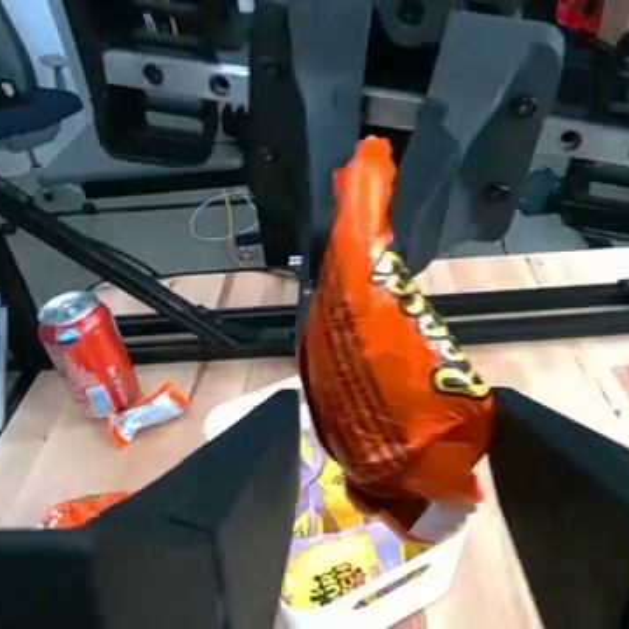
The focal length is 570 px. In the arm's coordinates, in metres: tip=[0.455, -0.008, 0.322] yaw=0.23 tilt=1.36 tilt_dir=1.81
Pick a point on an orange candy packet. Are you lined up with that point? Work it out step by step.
Orange candy packet: at (393, 385)
Where the gripper would land if lowered vertically: (402, 410)
Offset right in the picture ≈ -0.002 m
Offset up in the picture ≈ -0.011 m, after correcting for the viewing angle (in raw pixels, the point is above the landing spot)
Picture right, in the arm's axes = (cos(yaw), sin(yaw)) = (cos(0.23), sin(0.23)) = (0.974, 0.228)
Picture up, in the arm's axes = (-sin(yaw), cos(yaw)) = (-0.228, 0.974)
Move = offset right · picture right + offset up · picture up = -0.002 · (0.974, 0.228) + (-0.011) · (-0.228, 0.974) = (0.001, -0.011) m
Target = tip + move = (0.455, -0.008) + (0.001, -0.011) = (0.456, -0.019) m
Distance to move = √(0.001² + (-0.011)²) = 0.011 m
Lined up (within 0.02 m)? 0.011 < 0.02, so yes
